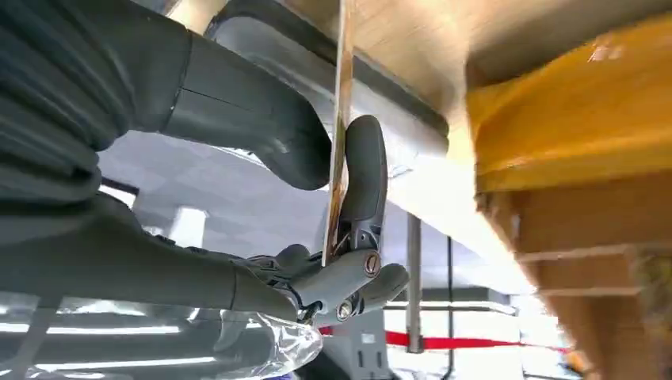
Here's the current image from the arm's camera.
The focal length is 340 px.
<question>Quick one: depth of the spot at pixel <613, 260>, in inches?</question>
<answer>5.0 inches.</answer>
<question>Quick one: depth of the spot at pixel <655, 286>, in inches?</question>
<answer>3.9 inches.</answer>
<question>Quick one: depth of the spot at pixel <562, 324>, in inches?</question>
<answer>6.2 inches.</answer>
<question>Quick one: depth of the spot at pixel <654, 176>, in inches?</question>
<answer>4.4 inches.</answer>
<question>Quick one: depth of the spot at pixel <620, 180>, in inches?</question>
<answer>4.7 inches.</answer>
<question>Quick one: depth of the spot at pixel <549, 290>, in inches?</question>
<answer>5.6 inches.</answer>
